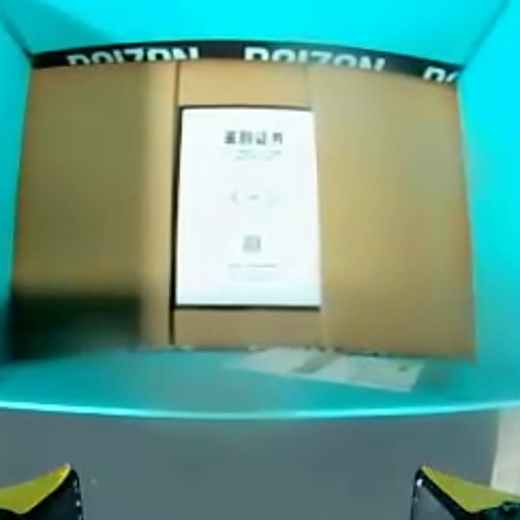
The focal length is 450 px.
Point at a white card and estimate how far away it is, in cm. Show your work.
Location: (245, 174)
Opposite edges: (178, 207), (317, 207)
Size in pixels = 317 - 178 = 139 px
Physical size: about 10.9 cm
Depth = focal length * physical size / size in pixels = 450 * 10.9 / 139 = 35.3 cm
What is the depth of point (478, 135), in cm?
31.9
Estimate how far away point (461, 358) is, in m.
0.343
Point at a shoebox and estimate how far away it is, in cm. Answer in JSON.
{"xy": [294, 219], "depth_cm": 34.5}
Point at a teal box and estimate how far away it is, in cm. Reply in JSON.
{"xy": [26, 5], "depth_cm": 24.9}
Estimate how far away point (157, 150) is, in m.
0.342
